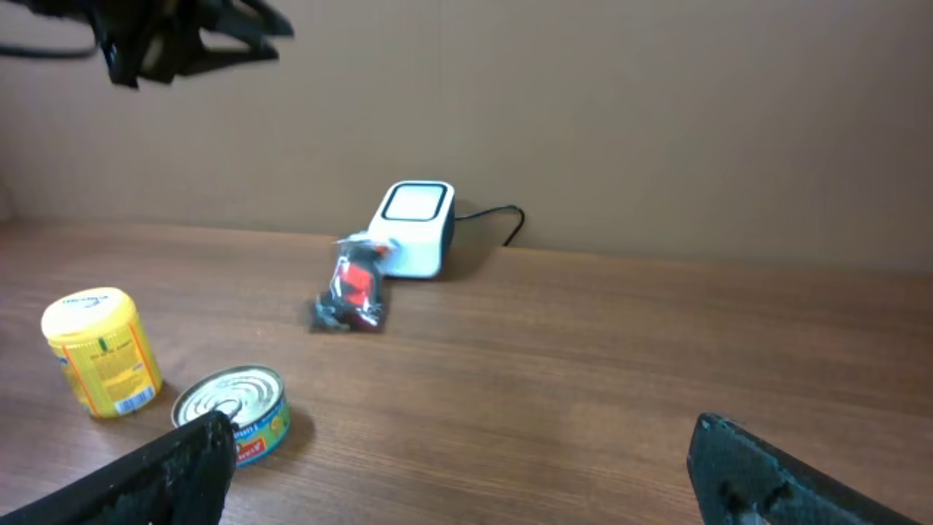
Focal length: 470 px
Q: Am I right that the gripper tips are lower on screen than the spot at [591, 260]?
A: yes
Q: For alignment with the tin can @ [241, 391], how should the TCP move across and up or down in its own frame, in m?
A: left: 0.163 m, then down: 0.159 m
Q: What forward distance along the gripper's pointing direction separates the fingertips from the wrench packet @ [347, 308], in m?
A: about 0.342 m
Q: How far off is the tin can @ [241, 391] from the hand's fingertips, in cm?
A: about 30.4 cm
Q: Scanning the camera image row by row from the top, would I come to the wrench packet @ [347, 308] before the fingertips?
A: yes
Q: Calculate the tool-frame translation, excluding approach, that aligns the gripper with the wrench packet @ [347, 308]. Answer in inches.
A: left: 4.6 in, then down: 6.7 in
